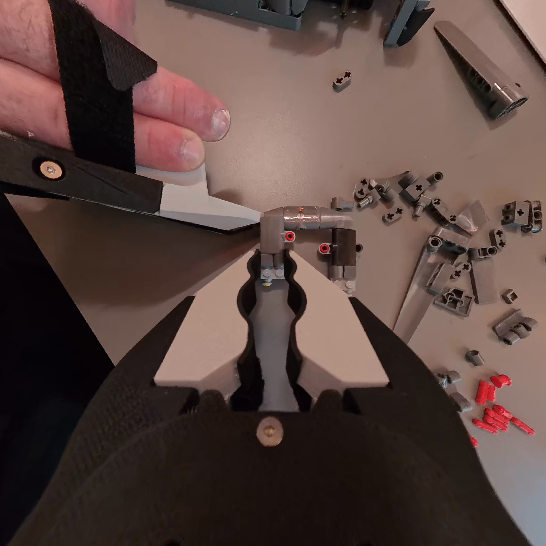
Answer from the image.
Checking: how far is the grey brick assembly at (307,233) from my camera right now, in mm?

About 165mm

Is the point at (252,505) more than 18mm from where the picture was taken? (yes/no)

Yes

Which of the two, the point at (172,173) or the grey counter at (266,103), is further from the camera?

The grey counter at (266,103)

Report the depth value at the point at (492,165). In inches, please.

About 6.7in

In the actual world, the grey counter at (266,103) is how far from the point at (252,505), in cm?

About 21.0cm

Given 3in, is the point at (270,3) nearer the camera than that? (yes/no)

No

